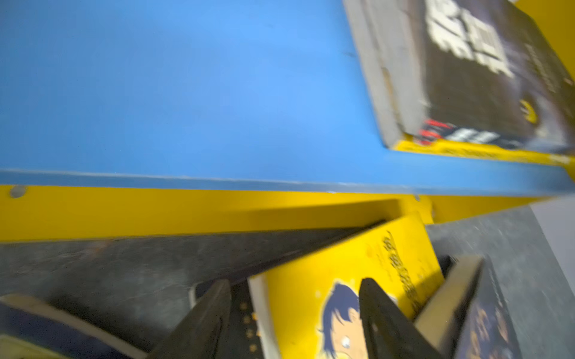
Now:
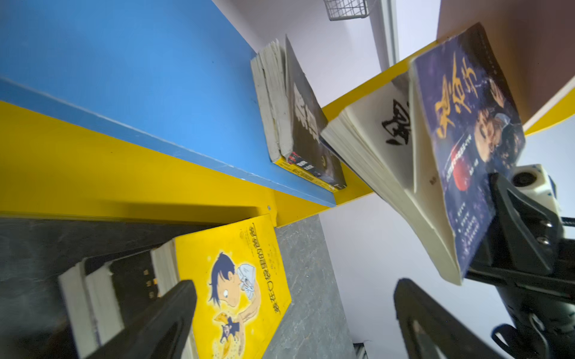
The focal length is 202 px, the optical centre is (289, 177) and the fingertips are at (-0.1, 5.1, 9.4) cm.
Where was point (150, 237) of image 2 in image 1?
[268, 246]
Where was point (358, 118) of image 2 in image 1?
out of view
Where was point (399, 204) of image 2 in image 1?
out of view
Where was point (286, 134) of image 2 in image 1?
[411, 90]
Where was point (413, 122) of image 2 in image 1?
out of view
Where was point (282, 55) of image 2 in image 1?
out of view
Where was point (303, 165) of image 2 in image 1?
[466, 138]
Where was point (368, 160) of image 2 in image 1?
out of view
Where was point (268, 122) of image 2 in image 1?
[375, 78]
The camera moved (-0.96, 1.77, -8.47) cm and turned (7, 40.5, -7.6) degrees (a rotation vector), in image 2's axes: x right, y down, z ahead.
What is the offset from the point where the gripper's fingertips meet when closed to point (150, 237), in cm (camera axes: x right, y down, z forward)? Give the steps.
In image 1: (268, 246)
Lens distortion: small
With the camera's turn undone = (268, 246) rotated by (-7, -40.5, 7.6) degrees = (47, 300)
Disparity in x = 47 − 150 = -103 px
Pixels from centre = 47 − 289 = -242 px
Depth = (focal length × move right − pixels from centre × move ahead) / disparity = (202 × (-0.96) − (-242) × (-8.47)) / (-103) = (-193.92 − 2049.74) / (-103) = -2243.66 / (-103) = 21.8 cm
Right of the camera ≈ -15.1 cm
Down from the camera ≈ 6.1 cm
From the fingertips = (right, down, depth) − fingertips = (-15.1, 6.1, 21.8) − (-0.1, 5.1, 9.4) = (-15.0, 1.0, 12.4) cm
Would the fingertips close on that exact spot? no
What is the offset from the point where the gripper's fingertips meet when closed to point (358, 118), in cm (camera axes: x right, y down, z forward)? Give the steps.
In image 1: out of view, so can't triangulate
Depth by eye ≈ 13.7 cm
Right of the camera ≈ 4.6 cm
Down from the camera ≈ -3.7 cm
From the fingertips = (right, down, depth) − fingertips = (4.6, -3.7, 13.7) − (-0.1, 5.1, 9.4) = (4.7, -8.8, 4.3) cm
Would the fingertips close on that exact spot? no
